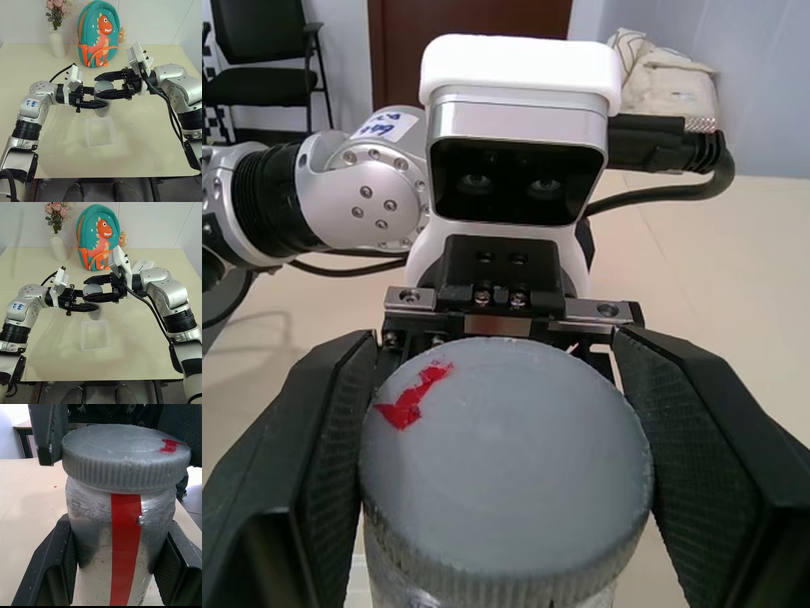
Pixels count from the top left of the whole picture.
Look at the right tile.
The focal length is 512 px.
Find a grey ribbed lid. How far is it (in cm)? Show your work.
Position in the image: (505, 466)
Edge pixels: (360, 473), (652, 473)
Size in the image = 652 − 360 = 292 px
Actual size ≈ 4.4 cm
Distance = focal length × actual size ÷ size in the image = 512 × 4.4 ÷ 292 = 7.7 cm
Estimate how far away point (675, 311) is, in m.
0.43
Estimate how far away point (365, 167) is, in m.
0.23
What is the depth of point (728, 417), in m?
0.07
